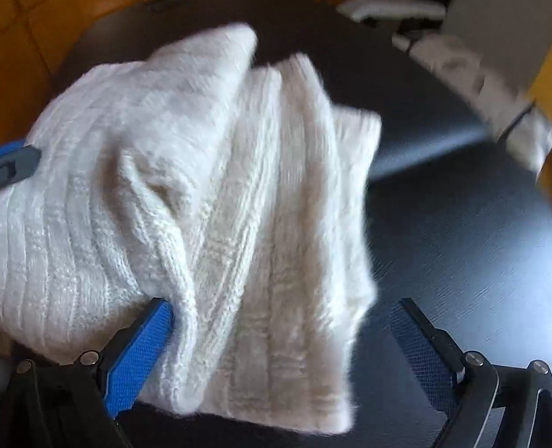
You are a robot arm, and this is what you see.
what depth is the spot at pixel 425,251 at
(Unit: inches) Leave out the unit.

5.7

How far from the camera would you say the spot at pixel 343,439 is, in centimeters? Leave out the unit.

9.9

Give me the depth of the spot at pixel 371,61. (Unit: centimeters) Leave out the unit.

25.0

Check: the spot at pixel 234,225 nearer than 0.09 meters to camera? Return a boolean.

false

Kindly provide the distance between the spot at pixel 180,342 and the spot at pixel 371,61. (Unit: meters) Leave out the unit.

0.309

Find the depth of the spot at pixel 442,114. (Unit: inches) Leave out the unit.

8.1

